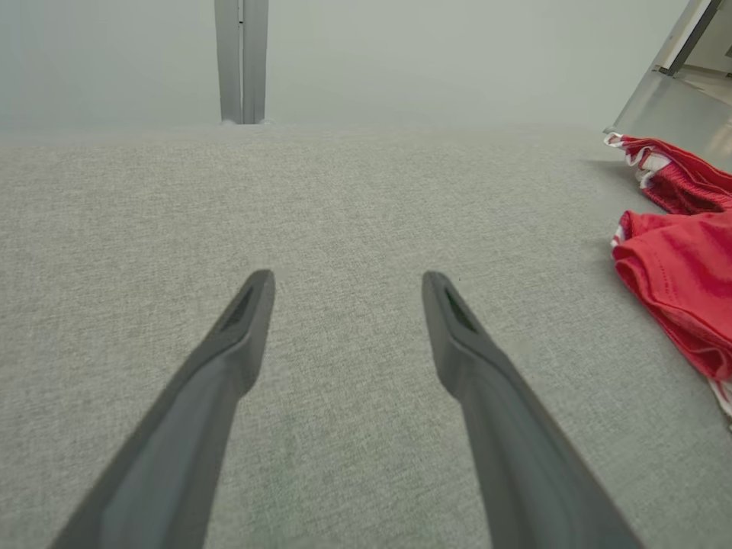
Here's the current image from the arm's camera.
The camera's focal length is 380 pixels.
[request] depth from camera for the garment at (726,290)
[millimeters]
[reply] 250
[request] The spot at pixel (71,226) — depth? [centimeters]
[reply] 19.7
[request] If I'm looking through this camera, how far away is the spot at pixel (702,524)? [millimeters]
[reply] 174
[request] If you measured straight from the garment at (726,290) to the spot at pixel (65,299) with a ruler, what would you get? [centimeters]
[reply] 38.9
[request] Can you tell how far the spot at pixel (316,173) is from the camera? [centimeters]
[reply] 29.0
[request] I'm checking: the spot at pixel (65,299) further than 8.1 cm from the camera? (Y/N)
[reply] Y
